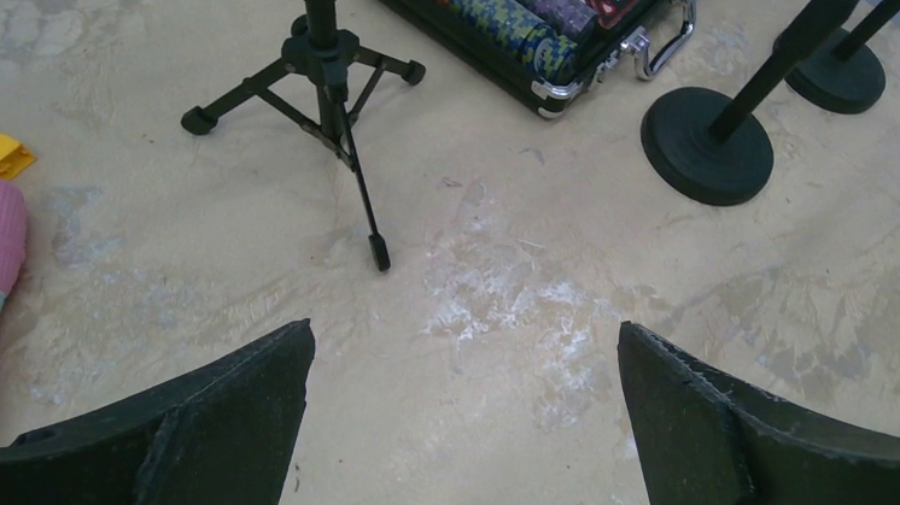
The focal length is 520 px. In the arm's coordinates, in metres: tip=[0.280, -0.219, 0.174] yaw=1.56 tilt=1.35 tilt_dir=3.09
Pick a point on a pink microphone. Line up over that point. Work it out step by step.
Pink microphone: pixel (0, 205)
Spot straight below the gripper: (427, 434)
Offset right in the image ~ -0.227 m
Offset up in the image ~ 0.098 m
Image right, in the arm's axes = (cos(yaw), sin(yaw)) = (cos(1.56), sin(1.56)) = (0.011, 1.000)
Image up, in the arm's axes = (-sin(yaw), cos(yaw)) = (-1.000, 0.011)
Move = offset right * image right + offset up * image up = -0.227 * (0.011, 1.000) + 0.098 * (-1.000, 0.011) = (-0.100, -0.226) m
Target = tip + move = (0.280, -0.219) + (-0.100, -0.226) = (0.180, -0.445) m
Length of the move = sqrt((-0.100)**2 + (-0.226)**2) = 0.247 m
Lined up to begin with (within 0.02 m)? 0.247 >= 0.02, so no
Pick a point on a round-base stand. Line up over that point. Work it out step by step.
Round-base stand: pixel (717, 171)
Spot straight below the gripper: (427, 434)
Offset right in the image ~ 0.208 m
Offset up in the image ~ 0.195 m
Image right, in the arm's axes = (cos(yaw), sin(yaw)) = (cos(1.56), sin(1.56)) = (0.011, 1.000)
Image up, in the arm's axes = (-sin(yaw), cos(yaw)) = (-1.000, 0.011)
Move = offset right * image right + offset up * image up = 0.208 * (0.011, 1.000) + 0.195 * (-1.000, 0.011) = (-0.193, 0.210) m
Target = tip + move = (0.280, -0.219) + (-0.193, 0.210) = (0.087, -0.009) m
Length of the move = sqrt((-0.193)**2 + 0.210**2) = 0.285 m
Lined up to begin with (within 0.02 m)? 0.285 >= 0.02, so no
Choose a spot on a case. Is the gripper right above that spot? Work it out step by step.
Case: pixel (621, 42)
Spot straight below the gripper: (427, 434)
Offset right in the image ~ 0.132 m
Offset up in the image ~ 0.292 m
Image right, in the arm's axes = (cos(yaw), sin(yaw)) = (cos(1.56), sin(1.56)) = (0.011, 1.000)
Image up, in the arm's axes = (-sin(yaw), cos(yaw)) = (-1.000, 0.011)
Move = offset right * image right + offset up * image up = 0.132 * (0.011, 1.000) + 0.292 * (-1.000, 0.011) = (-0.291, 0.135) m
Target = tip + move = (0.280, -0.219) + (-0.291, 0.135) = (-0.011, -0.084) m
Length of the move = sqrt((-0.291)**2 + 0.135**2) = 0.321 m
Lined up (within 0.02 m)? 0.321 >= 0.02, so no
